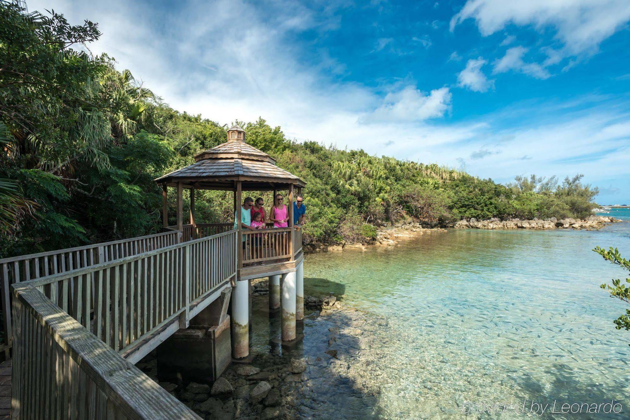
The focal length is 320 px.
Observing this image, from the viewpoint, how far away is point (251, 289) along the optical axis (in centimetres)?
1355

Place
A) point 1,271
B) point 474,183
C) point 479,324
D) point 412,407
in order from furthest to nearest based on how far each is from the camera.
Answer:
point 474,183, point 479,324, point 412,407, point 1,271

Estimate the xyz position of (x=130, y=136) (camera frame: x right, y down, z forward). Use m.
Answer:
(-7.63, -3.06, 13.05)

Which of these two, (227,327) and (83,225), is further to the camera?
(83,225)

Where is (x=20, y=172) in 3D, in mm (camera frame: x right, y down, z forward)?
(-7502, -950, 8023)

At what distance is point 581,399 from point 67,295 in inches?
379

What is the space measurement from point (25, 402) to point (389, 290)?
45.3 feet

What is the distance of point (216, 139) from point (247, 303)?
24.8 meters

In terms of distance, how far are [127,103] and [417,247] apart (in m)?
23.6

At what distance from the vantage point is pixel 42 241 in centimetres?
907

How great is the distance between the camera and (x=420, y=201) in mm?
43312

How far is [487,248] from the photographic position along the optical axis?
90.3 feet

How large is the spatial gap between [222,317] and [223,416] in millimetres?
1895

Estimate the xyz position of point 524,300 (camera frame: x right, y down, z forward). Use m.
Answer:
(9.03, 3.88, 13.55)

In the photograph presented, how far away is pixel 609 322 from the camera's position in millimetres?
11250

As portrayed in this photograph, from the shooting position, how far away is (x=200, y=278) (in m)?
5.74

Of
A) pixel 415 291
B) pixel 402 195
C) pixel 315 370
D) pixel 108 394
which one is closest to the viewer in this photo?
pixel 108 394

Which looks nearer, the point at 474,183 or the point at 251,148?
the point at 251,148

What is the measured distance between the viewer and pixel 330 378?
727 centimetres

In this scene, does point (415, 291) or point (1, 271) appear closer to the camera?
point (1, 271)

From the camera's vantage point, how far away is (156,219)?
14.6 m

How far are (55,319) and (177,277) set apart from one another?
3.18m

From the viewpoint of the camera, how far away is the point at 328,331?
10.0 meters
